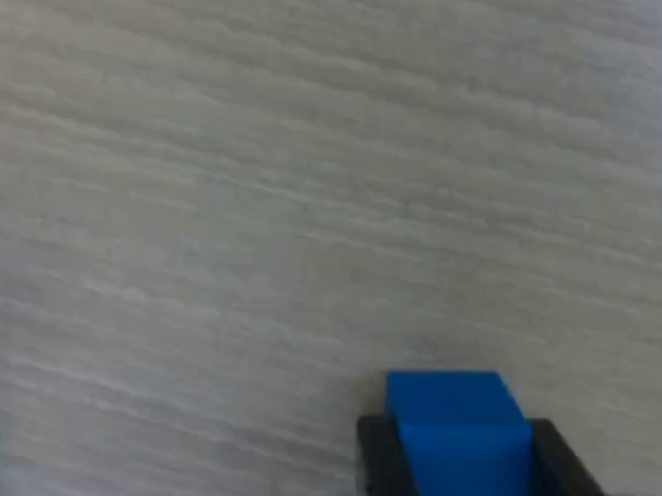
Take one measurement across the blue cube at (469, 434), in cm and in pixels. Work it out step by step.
Real size ≈ 2.5 cm
Edge pixels: (399, 434), (531, 434)
Size in the image = 531 − 399 = 132 px
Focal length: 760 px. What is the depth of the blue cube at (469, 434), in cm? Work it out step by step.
Distance = focal length × real size / size in the image = 760 × 2.5 / 132 = 14.4 cm
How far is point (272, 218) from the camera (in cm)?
16.5
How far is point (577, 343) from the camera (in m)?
0.170
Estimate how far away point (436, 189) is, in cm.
16.3
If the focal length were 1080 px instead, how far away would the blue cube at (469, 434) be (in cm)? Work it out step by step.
Distance = focal length × real size / size in the image = 1080 × 2.5 / 132 = 20.5 cm
